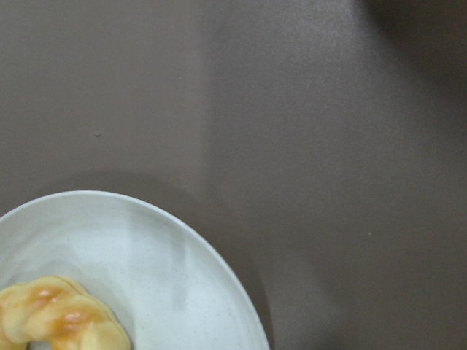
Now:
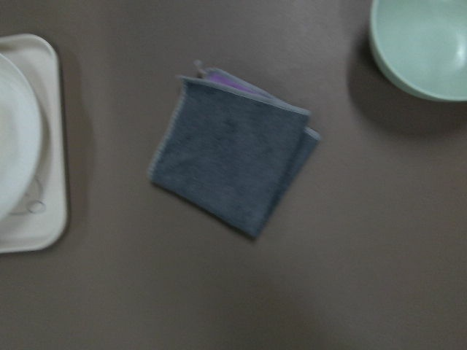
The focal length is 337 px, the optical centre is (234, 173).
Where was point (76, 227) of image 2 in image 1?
out of view
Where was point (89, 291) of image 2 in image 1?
out of view
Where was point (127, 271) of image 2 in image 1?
out of view
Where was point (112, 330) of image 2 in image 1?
out of view
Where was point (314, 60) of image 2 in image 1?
out of view
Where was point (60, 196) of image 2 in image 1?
out of view
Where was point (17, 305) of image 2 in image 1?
out of view
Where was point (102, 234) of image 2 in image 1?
out of view
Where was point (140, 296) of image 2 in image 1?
out of view
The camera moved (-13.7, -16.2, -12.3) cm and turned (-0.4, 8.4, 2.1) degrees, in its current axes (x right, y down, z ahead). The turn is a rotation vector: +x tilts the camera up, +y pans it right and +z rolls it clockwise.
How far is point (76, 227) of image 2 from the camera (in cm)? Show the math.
Same point in image 1: out of view, so can't triangulate
Estimated depth: about 33.2 cm
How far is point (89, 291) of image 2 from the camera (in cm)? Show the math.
Same point in image 1: out of view, so can't triangulate
Estimated depth: about 32.8 cm
